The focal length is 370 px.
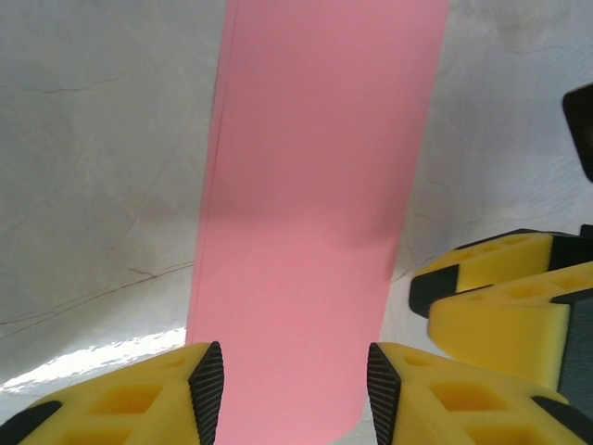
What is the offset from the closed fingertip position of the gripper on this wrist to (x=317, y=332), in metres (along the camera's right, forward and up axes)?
(0.010, 0.064, -0.012)

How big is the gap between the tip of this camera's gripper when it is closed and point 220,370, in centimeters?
1.9

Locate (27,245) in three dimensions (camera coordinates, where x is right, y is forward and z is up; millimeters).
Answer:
(-64, 87, -5)

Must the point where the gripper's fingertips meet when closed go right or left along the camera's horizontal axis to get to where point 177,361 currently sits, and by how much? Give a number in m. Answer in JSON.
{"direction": "left", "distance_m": 0.026}

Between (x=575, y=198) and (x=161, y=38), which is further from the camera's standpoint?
(x=575, y=198)

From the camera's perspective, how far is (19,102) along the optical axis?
8.0 centimetres

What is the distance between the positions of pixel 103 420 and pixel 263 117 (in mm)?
92

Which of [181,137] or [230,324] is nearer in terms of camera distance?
[181,137]

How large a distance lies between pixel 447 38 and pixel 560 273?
0.371 feet

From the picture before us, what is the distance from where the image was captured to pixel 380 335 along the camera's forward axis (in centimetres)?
18.7

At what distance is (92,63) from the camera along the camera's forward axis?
0.09m

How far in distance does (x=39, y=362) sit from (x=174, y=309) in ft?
0.12

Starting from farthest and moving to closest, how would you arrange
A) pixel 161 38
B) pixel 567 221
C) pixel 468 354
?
pixel 567 221 → pixel 468 354 → pixel 161 38

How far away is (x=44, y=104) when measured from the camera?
0.272 ft

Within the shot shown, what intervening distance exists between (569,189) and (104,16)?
0.36m

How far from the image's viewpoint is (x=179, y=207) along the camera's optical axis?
0.11 meters

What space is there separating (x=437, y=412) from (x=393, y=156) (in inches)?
4.72

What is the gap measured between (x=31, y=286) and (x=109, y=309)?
2.0cm

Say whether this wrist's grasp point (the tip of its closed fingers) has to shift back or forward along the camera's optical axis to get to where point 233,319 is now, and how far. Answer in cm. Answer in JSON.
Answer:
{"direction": "forward", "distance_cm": 3.6}

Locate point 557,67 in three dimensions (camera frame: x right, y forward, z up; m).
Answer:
(0.179, 0.242, 0.105)

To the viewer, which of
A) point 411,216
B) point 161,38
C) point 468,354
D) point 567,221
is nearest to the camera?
point 161,38

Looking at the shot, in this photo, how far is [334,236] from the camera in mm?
150

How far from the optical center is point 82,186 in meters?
0.09

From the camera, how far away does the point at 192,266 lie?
0.12 metres

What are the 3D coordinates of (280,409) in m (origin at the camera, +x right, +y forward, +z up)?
(-0.005, 0.154, -0.079)

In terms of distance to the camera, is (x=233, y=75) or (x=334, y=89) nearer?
(x=233, y=75)

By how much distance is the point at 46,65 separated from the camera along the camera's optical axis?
8.2 cm
